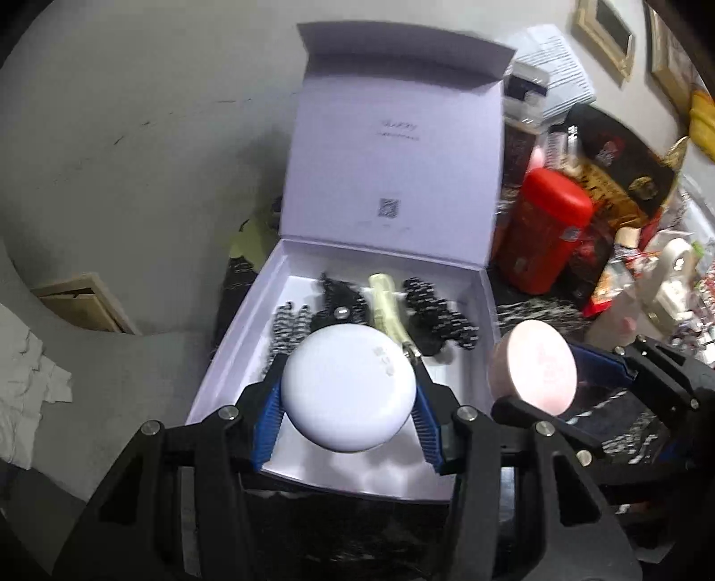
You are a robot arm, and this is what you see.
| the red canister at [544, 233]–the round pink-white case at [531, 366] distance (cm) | 23.7 |
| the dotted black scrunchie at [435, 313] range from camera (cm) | 24.4 |
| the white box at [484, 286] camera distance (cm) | 25.9 |
